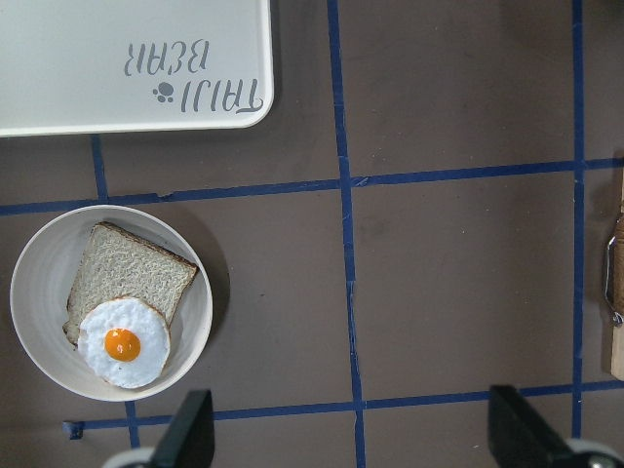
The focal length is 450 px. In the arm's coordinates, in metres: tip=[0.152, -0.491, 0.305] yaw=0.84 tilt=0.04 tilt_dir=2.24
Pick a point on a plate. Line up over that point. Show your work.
Plate: pixel (34, 292)
Spot straight below the gripper: (324, 270)
Gap right in the picture: about -0.293 m
Gap up in the picture: about -0.015 m
Picture right, in the arm's axes = (cos(yaw), sin(yaw)) = (cos(0.84), sin(0.84)) = (0.667, 0.745)
Picture up, in the arm's axes = (-sin(yaw), cos(yaw)) = (-0.745, 0.667)
Move = gap right * picture right + gap up * picture up = -0.293 * (0.667, 0.745) + (-0.015) * (-0.745, 0.667) = (-0.184, -0.228) m
Target = tip + move = (0.152, -0.491) + (-0.184, -0.228) = (-0.032, -0.719) m
Distance to move = sqrt((-0.184)^2 + (-0.228)^2) = 0.293 m
Lined up to begin with (within 0.02 m)? 0.293 >= 0.02, so no
